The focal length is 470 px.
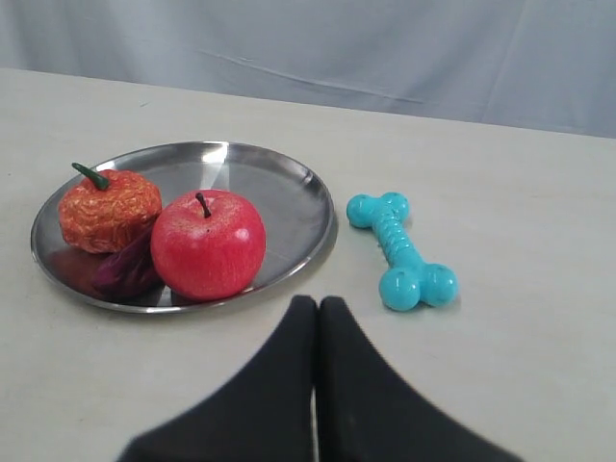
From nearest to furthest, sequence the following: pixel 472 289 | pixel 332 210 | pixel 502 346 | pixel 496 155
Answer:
1. pixel 502 346
2. pixel 472 289
3. pixel 332 210
4. pixel 496 155

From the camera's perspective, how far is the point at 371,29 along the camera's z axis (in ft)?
3.30

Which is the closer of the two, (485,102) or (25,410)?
(25,410)

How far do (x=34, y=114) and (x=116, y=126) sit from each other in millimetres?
122

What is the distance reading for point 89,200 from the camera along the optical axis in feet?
1.21

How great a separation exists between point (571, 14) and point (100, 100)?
2.858 ft

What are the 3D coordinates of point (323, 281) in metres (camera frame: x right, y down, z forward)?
(0.014, 0.057, 0.385)

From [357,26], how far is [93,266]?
0.81 m

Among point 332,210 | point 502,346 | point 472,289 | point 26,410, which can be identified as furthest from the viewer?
point 332,210

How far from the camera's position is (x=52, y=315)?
34.8cm

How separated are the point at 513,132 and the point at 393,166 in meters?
0.20

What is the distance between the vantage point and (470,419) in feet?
0.95

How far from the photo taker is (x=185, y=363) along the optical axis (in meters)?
0.32

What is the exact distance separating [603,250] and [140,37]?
100.5 cm

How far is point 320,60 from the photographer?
1056mm

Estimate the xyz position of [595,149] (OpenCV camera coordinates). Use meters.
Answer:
(0.360, -0.078, 0.598)

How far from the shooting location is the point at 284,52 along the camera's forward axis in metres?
1.06

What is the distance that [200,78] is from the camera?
1121 millimetres

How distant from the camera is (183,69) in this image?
1.11 meters

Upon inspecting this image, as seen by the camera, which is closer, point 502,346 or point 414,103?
point 502,346

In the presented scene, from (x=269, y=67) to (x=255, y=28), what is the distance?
0.09m

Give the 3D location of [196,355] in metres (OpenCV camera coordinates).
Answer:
(-0.074, 0.097, 0.321)
